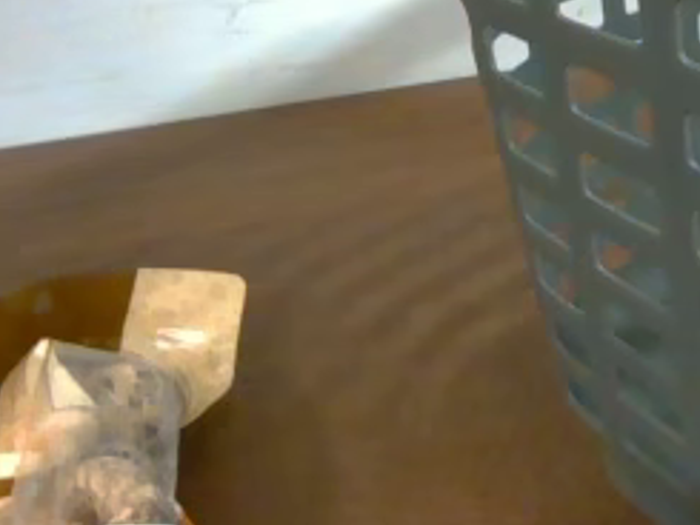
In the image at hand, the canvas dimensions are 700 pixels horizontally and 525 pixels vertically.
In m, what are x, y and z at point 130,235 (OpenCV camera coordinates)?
(-0.112, -0.016, 0.520)

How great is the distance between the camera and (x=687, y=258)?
0.606ft

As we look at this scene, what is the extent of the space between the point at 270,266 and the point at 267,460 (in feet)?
0.423

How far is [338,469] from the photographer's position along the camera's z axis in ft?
1.132

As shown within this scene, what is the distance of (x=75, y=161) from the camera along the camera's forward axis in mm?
611

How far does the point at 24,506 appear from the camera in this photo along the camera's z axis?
27.5cm

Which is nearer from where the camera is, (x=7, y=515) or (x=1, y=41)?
(x=7, y=515)

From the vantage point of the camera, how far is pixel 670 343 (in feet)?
0.690

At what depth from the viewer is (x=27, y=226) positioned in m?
0.549

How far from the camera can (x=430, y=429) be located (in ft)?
1.150

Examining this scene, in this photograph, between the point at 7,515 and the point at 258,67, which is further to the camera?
the point at 258,67

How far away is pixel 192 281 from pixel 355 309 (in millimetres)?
75

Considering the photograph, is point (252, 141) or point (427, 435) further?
point (252, 141)

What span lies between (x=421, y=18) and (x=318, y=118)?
0.304ft

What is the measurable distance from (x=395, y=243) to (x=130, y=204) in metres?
0.170

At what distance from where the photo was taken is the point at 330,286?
1.446 feet

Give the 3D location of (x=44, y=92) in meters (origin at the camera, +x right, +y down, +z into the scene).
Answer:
(-0.190, -0.110, 0.630)
